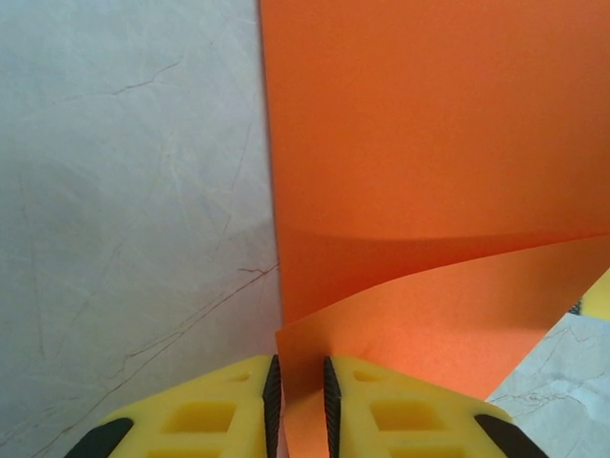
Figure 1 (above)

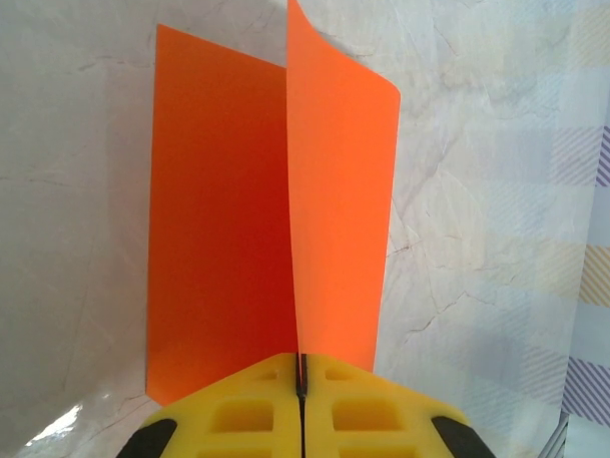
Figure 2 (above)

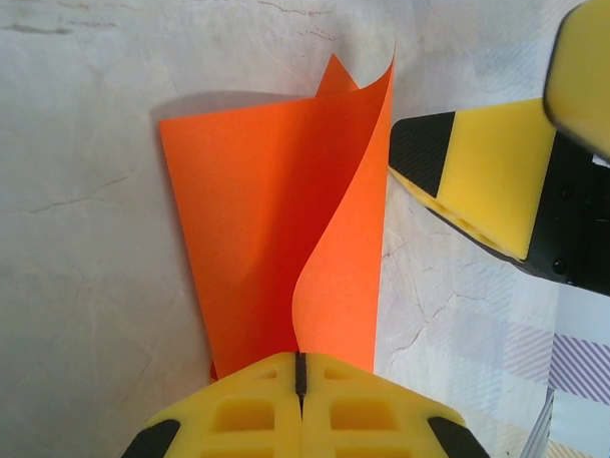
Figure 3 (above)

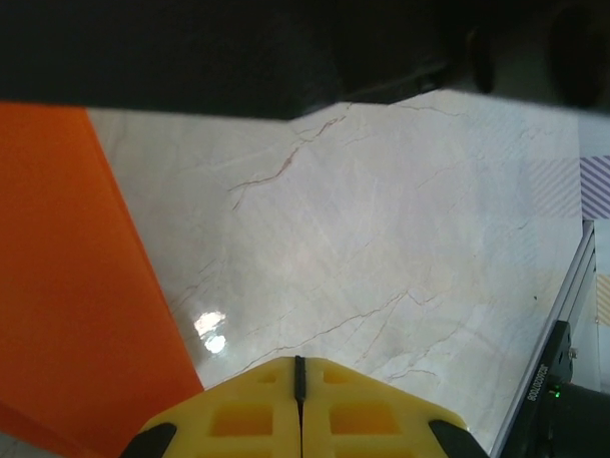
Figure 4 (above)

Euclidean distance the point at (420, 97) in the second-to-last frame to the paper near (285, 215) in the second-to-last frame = 0.092 meters
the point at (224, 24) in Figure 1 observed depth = 0.095 meters
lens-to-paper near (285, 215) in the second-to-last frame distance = 0.100 meters
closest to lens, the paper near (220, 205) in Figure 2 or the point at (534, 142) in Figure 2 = the paper near (220, 205) in Figure 2
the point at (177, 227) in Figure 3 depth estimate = 0.083 meters
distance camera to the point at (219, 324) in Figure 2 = 0.114 meters
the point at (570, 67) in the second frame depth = 0.361 meters
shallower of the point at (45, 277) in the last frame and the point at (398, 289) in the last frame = the point at (45, 277) in the last frame
